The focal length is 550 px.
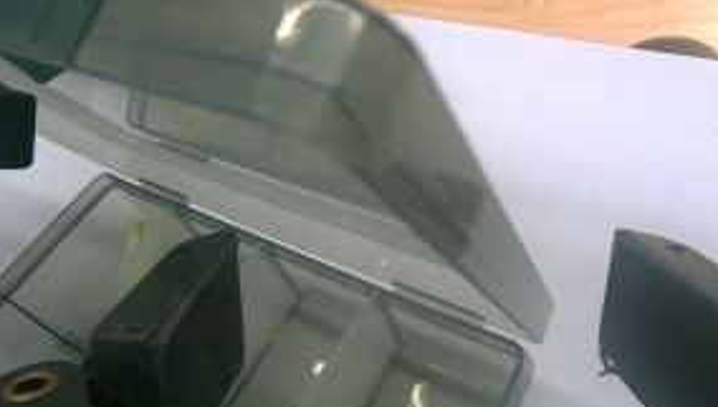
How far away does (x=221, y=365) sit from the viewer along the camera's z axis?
0.090 meters

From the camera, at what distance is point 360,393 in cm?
18.2

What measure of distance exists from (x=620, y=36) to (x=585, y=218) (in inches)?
5.73

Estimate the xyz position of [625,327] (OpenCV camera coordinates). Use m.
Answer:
(0.042, 0.020, 0.084)

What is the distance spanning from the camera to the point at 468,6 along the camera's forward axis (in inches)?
14.20

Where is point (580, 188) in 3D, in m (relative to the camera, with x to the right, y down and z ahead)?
(0.091, -0.006, 0.225)

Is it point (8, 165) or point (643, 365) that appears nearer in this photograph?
point (643, 365)

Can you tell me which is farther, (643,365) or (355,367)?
(355,367)

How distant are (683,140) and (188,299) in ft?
0.727

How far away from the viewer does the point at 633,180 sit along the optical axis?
0.725 feet

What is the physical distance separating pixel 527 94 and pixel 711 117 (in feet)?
0.258

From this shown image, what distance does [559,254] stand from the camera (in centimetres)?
20.9

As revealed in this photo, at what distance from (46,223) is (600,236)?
0.909 feet

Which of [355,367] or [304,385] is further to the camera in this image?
[304,385]

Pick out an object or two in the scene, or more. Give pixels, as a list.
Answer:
- raised lid (254, 104)

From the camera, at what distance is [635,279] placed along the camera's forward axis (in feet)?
0.267

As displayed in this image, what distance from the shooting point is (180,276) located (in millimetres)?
84

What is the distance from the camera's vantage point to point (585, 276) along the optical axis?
200 mm
